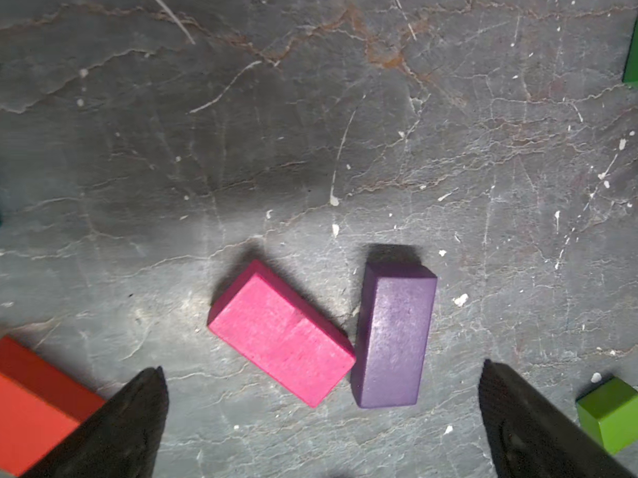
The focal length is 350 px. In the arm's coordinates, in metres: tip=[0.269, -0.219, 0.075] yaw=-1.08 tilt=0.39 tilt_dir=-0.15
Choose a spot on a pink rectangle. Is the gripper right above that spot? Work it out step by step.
Pink rectangle: pixel (281, 332)
Where the gripper would land: (296, 308)
Error right in the picture: about -0.006 m
Error up in the picture: about -0.009 m
Picture right, in the arm's axes = (cos(yaw), sin(yaw)) = (cos(-1.08), sin(-1.08)) = (0.471, -0.882)
Picture up, in the arm's axes = (-sin(yaw), cos(yaw)) = (0.882, 0.471)
Move = error right * picture right + error up * picture up = -0.006 * (0.471, -0.882) + (-0.009) * (0.882, 0.471) = (-0.011, 0.001) m
New position = tip + move = (0.269, -0.219) + (-0.011, 0.001) = (0.258, -0.218) m
Distance to move = sqrt((-0.011)^2 + 0.001^2) = 0.011 m
Lined up (within 0.02 m)? 0.011 < 0.02, so yes
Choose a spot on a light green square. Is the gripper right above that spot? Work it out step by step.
Light green square: pixel (611, 412)
Where the gripper would land: (296, 308)
Error right in the picture: about 0.175 m
Error up in the picture: about -0.079 m
Picture right, in the arm's axes = (cos(yaw), sin(yaw)) = (cos(-1.08), sin(-1.08)) = (0.471, -0.882)
Picture up, in the arm's axes = (-sin(yaw), cos(yaw)) = (0.882, 0.471)
Move = error right * picture right + error up * picture up = 0.175 * (0.471, -0.882) + (-0.079) * (0.882, 0.471) = (0.013, -0.192) m
New position = tip + move = (0.269, -0.219) + (0.013, -0.192) = (0.282, -0.411) m
Distance to move = sqrt(0.013^2 + (-0.192)^2) = 0.192 m
Lined up (within 0.02 m)? 0.192 >= 0.02, so no
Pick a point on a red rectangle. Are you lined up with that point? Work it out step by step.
Red rectangle: pixel (6, 408)
Where the gripper would land: (296, 308)
Error right in the picture: about -0.104 m
Error up in the picture: about -0.025 m
Picture right, in the arm's axes = (cos(yaw), sin(yaw)) = (cos(-1.08), sin(-1.08)) = (0.471, -0.882)
Picture up, in the arm's axes = (-sin(yaw), cos(yaw)) = (0.882, 0.471)
Move = error right * picture right + error up * picture up = -0.104 * (0.471, -0.882) + (-0.025) * (0.882, 0.471) = (-0.071, 0.080) m
New position = tip + move = (0.269, -0.219) + (-0.071, 0.080) = (0.198, -0.139) m
Distance to move = sqrt((-0.071)^2 + 0.080^2) = 0.107 m
Lined up (within 0.02 m)? 0.107 >= 0.02, so no
